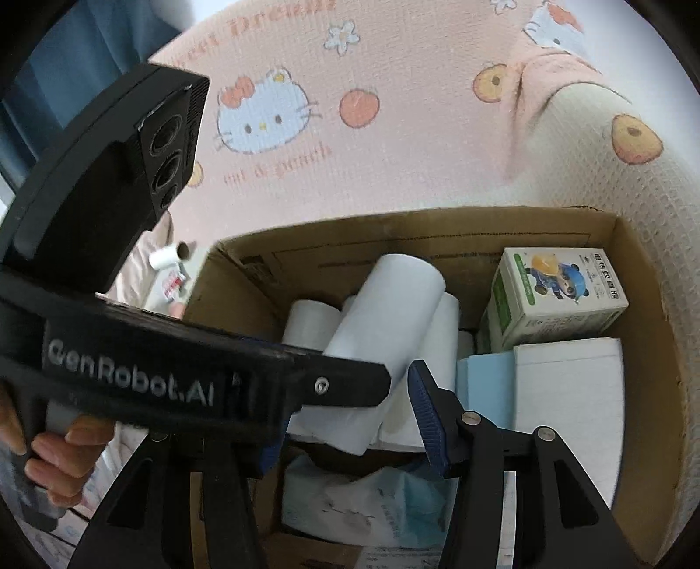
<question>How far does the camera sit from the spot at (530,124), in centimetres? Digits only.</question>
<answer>26.2</answer>
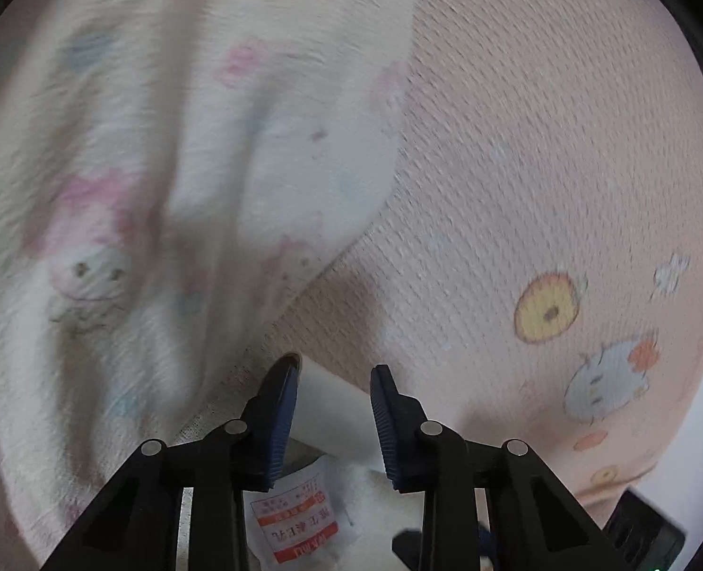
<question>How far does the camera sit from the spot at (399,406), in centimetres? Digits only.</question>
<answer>9.2</answer>
